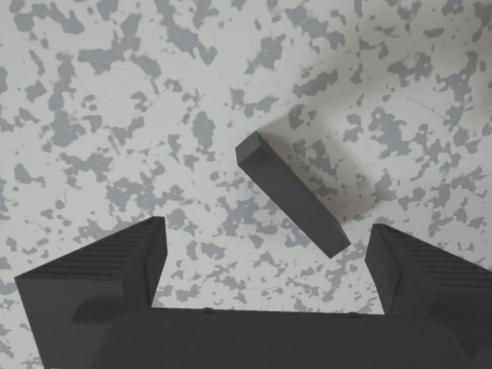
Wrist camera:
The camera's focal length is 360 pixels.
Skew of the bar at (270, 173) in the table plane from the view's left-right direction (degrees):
49
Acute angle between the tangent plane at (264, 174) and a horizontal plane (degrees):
0
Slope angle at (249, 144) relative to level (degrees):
90
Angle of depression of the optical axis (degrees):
64
